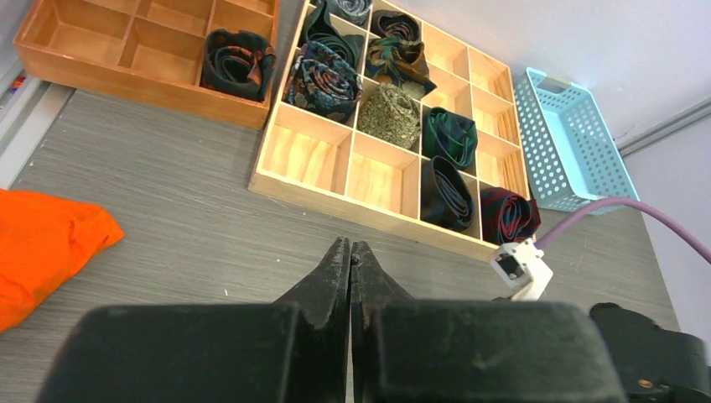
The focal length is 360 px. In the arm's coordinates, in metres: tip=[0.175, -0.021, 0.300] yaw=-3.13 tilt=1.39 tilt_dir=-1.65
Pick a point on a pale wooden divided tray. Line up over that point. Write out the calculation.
Pale wooden divided tray: pixel (332, 170)
Spot straight below the gripper: (235, 340)
Error right in the picture: about 0.098 m
Error up in the picture: about 0.232 m
Picture right, in the arm's axes = (cos(yaw), sin(yaw)) = (cos(-3.13), sin(-3.13)) = (-1.000, -0.012)
Picture up, in the arm's axes = (-sin(yaw), cos(yaw)) = (0.012, -1.000)
Move = error right * picture right + error up * picture up = 0.098 * (-1.000, -0.012) + 0.232 * (0.012, -1.000) = (-0.095, -0.233) m
New position = tip + move = (0.175, -0.021) + (-0.095, -0.233) = (0.080, -0.254) m
Distance to move = sqrt((-0.095)^2 + (-0.233)^2) = 0.252 m
Lined up before moving (within 0.02 m)? 0.252 >= 0.02, so no
